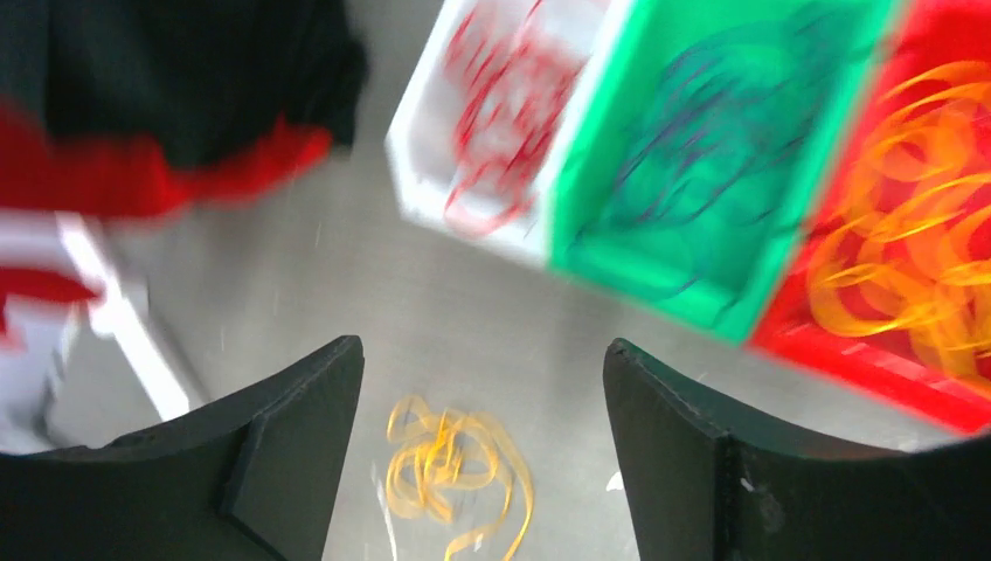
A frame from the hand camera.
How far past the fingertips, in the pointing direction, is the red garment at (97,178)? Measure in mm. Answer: 265
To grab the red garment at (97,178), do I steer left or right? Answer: left
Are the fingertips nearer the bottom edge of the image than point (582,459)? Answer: no
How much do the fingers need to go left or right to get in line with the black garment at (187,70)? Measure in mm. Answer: left 191
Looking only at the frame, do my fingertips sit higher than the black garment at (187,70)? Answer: no
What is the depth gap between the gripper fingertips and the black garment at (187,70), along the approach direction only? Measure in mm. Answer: 232
